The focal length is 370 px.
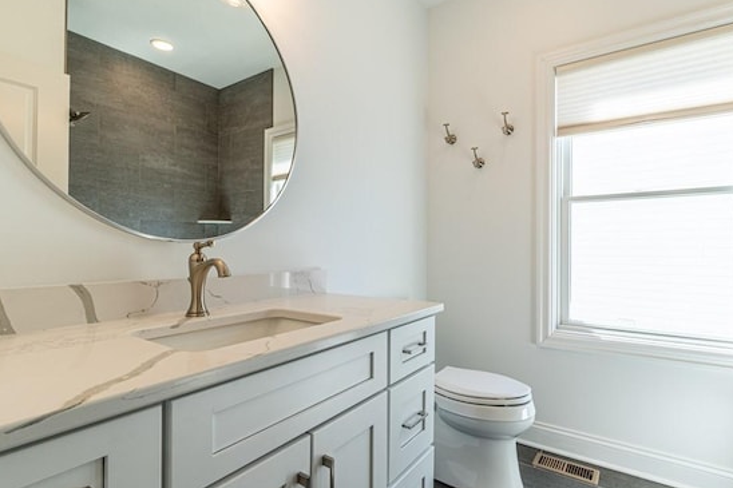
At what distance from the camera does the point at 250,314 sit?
1.12 m

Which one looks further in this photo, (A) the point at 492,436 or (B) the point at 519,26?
(B) the point at 519,26

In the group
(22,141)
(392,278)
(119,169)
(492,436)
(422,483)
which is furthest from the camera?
(392,278)

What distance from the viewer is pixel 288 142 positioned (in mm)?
1495

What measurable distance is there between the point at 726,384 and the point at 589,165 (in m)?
1.20

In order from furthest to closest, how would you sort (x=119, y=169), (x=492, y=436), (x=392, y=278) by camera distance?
1. (x=392, y=278)
2. (x=492, y=436)
3. (x=119, y=169)

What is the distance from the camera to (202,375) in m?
0.59

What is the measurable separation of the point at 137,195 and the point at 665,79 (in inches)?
91.9

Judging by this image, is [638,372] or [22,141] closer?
[22,141]

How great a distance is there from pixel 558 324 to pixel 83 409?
2151mm

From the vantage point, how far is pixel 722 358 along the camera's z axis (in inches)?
63.3

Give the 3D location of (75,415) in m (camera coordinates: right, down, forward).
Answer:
(-0.35, 0.21, 0.45)

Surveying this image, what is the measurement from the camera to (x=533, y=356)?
82.0 inches

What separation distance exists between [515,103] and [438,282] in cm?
118

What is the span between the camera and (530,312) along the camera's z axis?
2.09 m

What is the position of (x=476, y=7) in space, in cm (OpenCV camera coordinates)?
(68, -146, 231)

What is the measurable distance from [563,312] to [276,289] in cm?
160

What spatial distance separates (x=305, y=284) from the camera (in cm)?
152

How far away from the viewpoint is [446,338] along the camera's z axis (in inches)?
93.6

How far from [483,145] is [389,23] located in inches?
34.7

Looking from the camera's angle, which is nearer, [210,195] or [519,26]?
[210,195]

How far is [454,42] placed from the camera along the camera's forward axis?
94.7 inches

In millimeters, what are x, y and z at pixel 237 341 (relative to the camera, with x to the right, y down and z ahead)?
(-373, 285, 1086)
